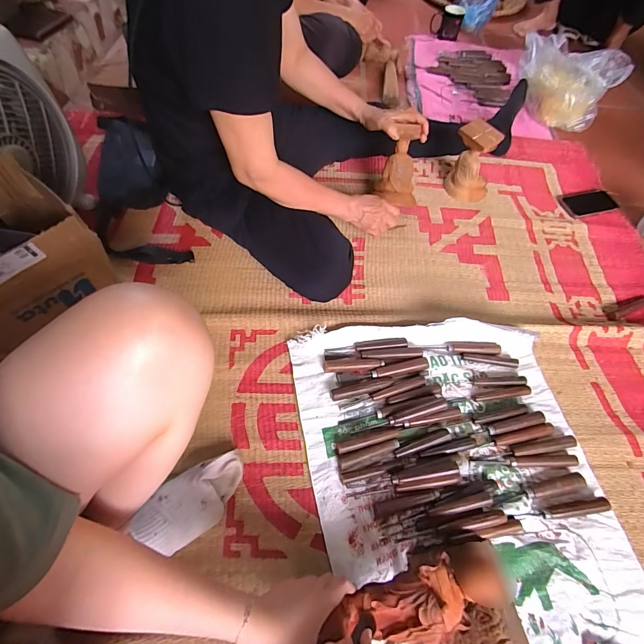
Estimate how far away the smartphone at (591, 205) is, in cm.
97.3
